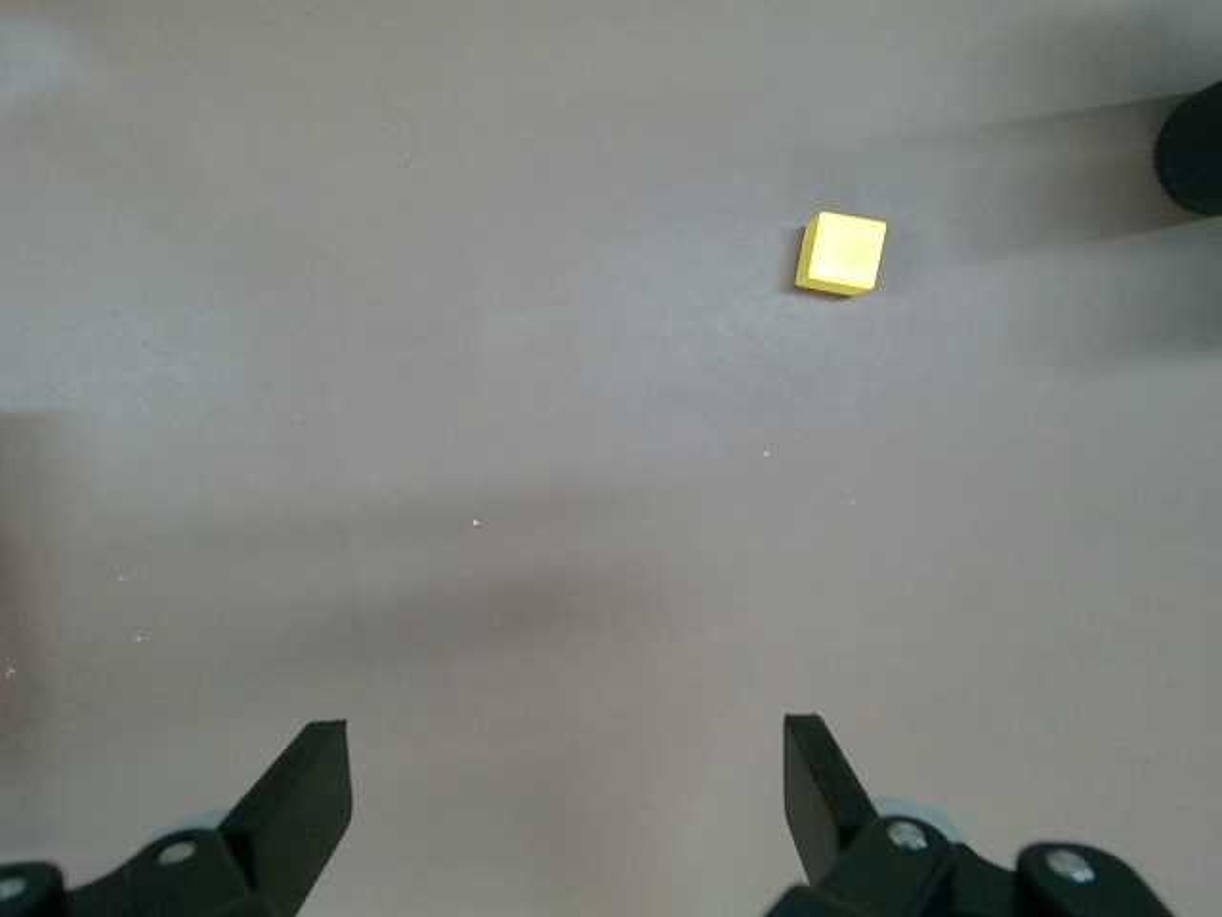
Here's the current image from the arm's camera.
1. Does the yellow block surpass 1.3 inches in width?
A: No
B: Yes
B
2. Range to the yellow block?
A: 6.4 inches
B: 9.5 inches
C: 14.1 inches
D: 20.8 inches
D
